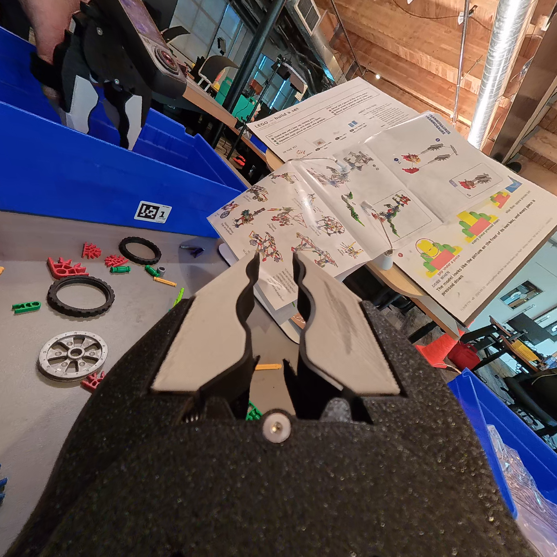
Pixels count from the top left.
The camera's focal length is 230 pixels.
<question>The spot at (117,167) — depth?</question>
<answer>24.0 cm</answer>
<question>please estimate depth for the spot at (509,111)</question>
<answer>280.1 cm</answer>
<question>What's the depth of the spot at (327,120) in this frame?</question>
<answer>41.6 cm</answer>
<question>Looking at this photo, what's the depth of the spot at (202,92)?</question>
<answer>80.8 cm</answer>
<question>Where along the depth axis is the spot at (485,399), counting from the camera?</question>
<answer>40.0 cm</answer>
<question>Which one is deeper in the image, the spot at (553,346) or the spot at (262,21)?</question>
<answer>the spot at (553,346)</answer>
